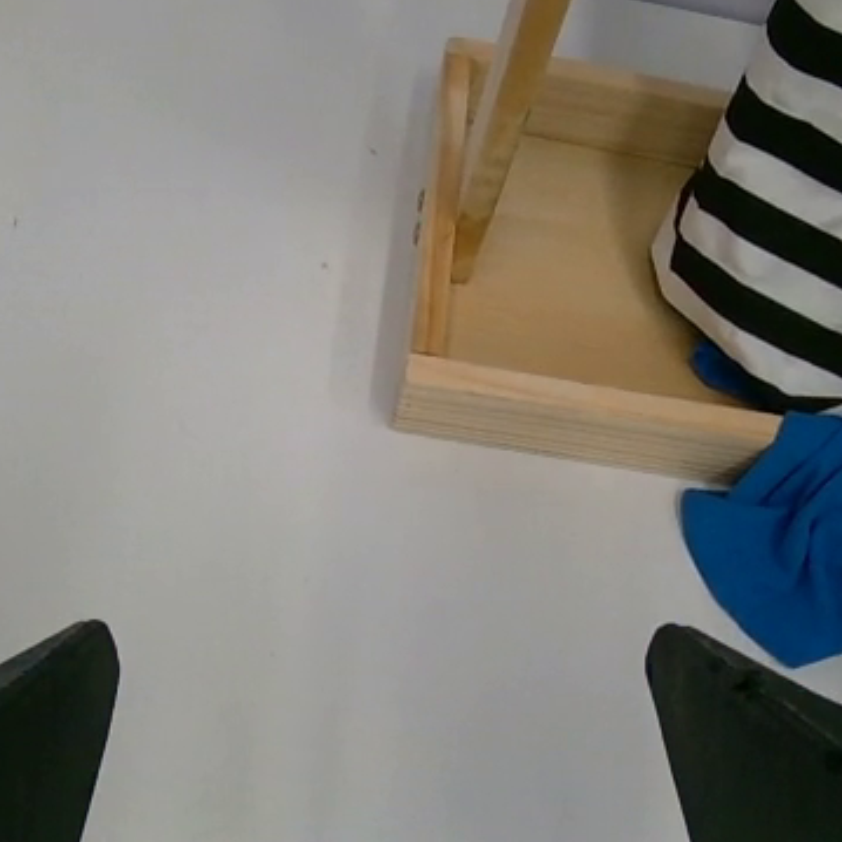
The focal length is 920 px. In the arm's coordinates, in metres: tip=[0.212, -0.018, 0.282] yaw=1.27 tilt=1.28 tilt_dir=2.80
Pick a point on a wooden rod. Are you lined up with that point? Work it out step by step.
Wooden rod: at (531, 19)
Spot straight below the gripper: (304, 826)
Gap right in the picture ≈ 0.063 m
Gap up in the picture ≈ 0.281 m
Picture right, in the arm's axes = (cos(yaw), sin(yaw)) = (cos(1.27), sin(1.27)) = (0.296, 0.955)
Picture up, in the arm's axes = (-sin(yaw), cos(yaw)) = (-0.955, 0.296)
Move = gap right × picture right + gap up × picture up = 0.063 × (0.296, 0.955) + 0.281 × (-0.955, 0.296) = (-0.250, 0.143) m
New position = tip + move = (0.212, -0.018) + (-0.250, 0.143) = (-0.038, 0.125) m
Distance to move = √((-0.250)² + 0.143²) = 0.288 m
Lined up (within 0.02 m)? 0.288 ≥ 0.02, so no
